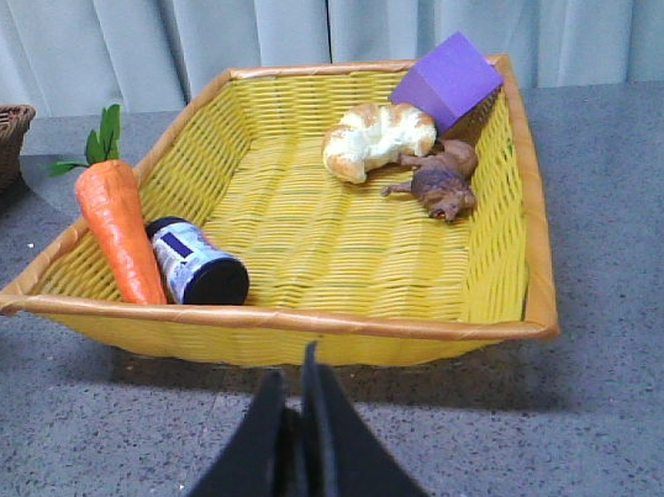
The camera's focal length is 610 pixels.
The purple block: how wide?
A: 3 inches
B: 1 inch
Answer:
A
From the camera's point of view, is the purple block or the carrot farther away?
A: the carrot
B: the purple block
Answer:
B
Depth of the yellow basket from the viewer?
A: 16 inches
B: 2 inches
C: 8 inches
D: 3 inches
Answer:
A
